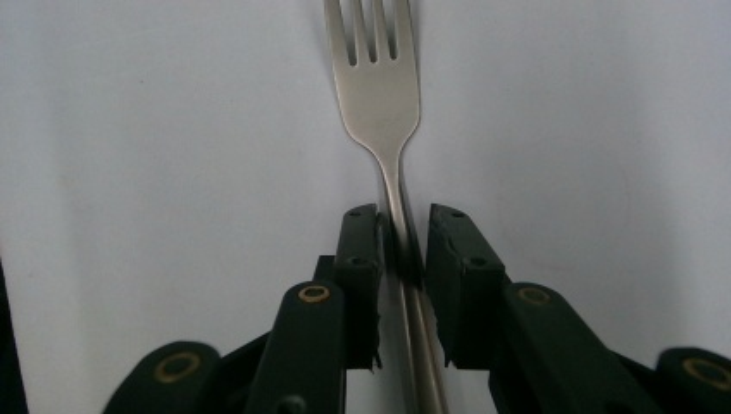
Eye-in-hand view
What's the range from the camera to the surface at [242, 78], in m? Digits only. 0.107
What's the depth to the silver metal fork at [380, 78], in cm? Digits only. 10.4
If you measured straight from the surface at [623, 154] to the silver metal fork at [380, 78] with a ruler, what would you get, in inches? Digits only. 2.9
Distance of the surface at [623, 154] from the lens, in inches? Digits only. 4.3
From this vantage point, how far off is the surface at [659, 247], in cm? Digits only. 10.9
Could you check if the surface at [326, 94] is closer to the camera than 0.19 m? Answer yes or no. yes
